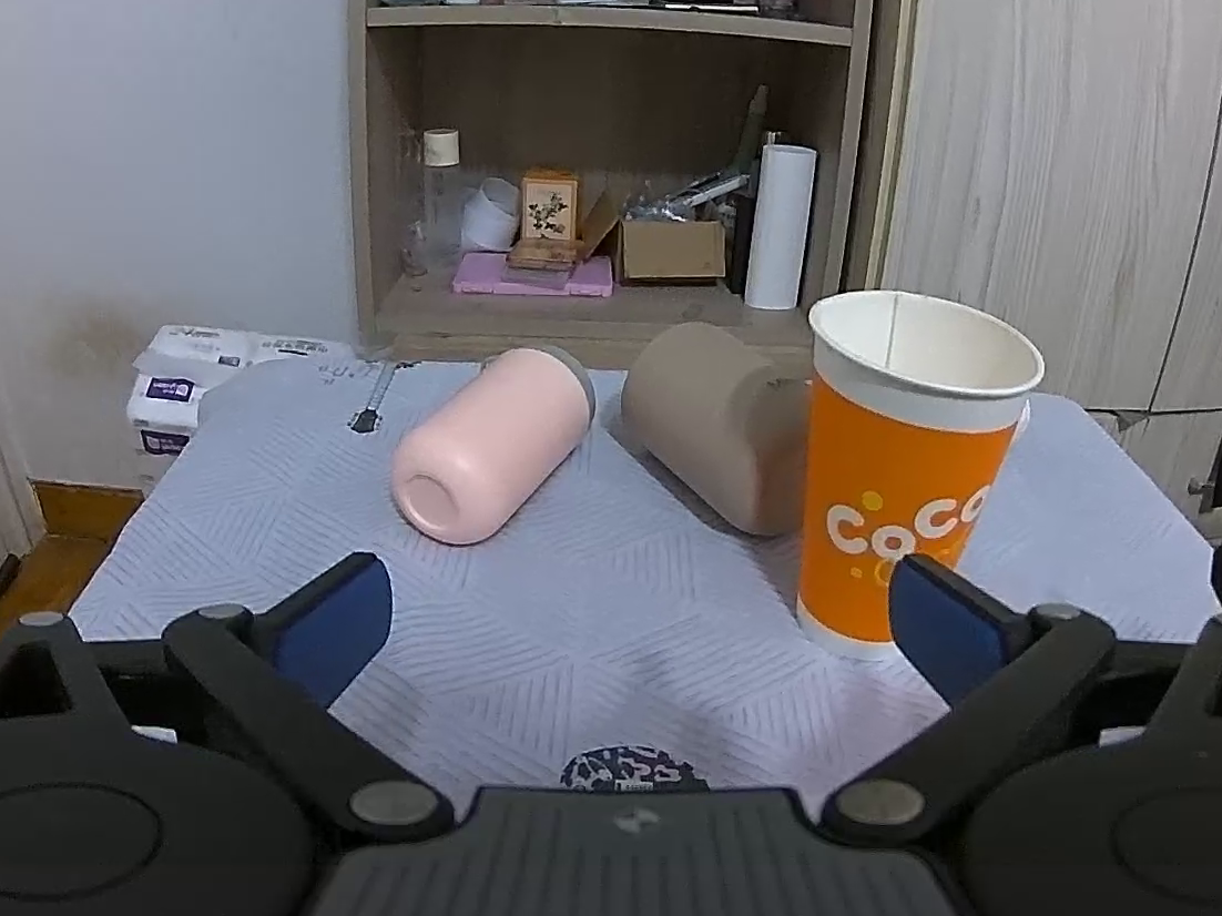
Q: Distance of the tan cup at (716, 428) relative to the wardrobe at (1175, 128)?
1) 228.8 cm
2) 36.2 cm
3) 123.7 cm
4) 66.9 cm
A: 4
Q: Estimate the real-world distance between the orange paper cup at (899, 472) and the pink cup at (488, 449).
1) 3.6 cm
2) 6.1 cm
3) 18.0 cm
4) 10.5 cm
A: 3
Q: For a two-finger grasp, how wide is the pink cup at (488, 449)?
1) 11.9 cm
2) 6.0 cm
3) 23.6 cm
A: 2
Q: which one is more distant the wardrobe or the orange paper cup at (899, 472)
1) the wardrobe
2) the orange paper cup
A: 1
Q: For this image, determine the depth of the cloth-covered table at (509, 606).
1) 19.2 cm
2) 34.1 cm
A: 2
